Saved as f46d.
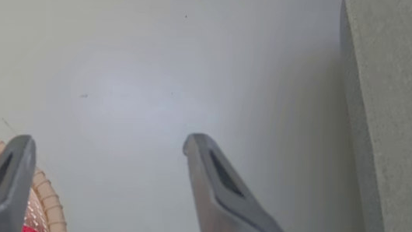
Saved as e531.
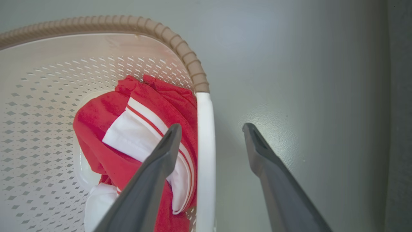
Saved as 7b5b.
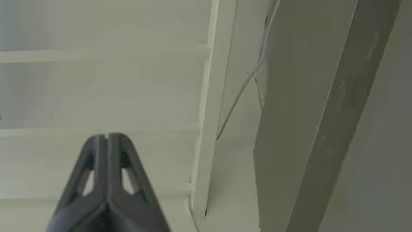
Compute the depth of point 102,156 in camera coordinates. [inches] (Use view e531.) 6.5 inches
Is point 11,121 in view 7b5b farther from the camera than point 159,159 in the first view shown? yep
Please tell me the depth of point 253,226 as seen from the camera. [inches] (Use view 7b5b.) 42.6 inches
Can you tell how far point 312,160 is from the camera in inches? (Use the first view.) 15.5 inches
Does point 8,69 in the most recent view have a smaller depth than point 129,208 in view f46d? nope
